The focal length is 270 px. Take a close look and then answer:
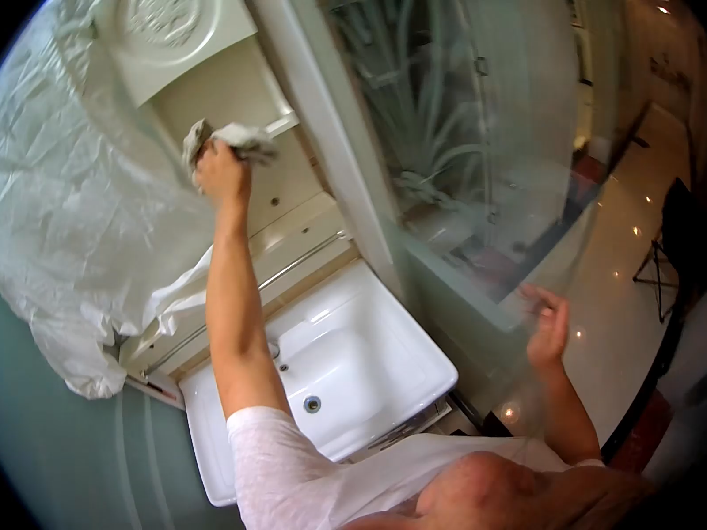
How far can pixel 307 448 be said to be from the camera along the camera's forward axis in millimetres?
232

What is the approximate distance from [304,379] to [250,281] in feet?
2.028

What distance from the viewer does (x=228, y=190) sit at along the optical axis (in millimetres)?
352

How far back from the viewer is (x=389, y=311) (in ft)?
2.476

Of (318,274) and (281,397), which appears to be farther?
(318,274)

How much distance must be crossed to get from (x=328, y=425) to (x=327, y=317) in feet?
1.166

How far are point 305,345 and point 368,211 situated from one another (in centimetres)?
47.1

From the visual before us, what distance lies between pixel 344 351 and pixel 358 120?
0.655 metres

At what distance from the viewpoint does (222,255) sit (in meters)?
0.337

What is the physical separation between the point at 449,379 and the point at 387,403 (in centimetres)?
16.4

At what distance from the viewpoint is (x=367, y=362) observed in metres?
0.778

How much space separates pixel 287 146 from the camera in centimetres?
58.5

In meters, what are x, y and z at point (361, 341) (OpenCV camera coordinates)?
(0.023, 0.232, 0.794)

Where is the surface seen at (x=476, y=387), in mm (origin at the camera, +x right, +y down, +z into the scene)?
(551, 558, 1045)

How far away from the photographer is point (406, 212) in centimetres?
81.8

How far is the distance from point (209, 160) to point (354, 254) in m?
0.567

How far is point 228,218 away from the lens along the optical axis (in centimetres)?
34.8

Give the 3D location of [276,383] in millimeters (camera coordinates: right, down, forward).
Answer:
(-94, 144, 299)

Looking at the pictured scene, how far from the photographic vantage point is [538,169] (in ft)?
4.019
